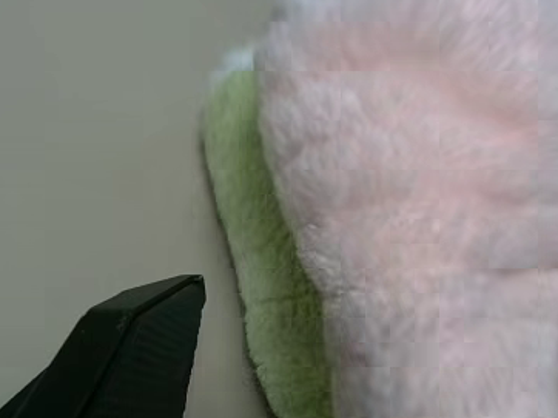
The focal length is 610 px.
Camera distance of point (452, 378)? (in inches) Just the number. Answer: 3.4
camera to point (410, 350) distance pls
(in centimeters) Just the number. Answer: 8.7
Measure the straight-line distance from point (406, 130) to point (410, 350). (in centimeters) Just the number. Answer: 3.6
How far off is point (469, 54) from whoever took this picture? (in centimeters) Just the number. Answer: 10.7
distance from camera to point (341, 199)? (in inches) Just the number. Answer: 3.9
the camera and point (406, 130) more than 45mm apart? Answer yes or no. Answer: Yes
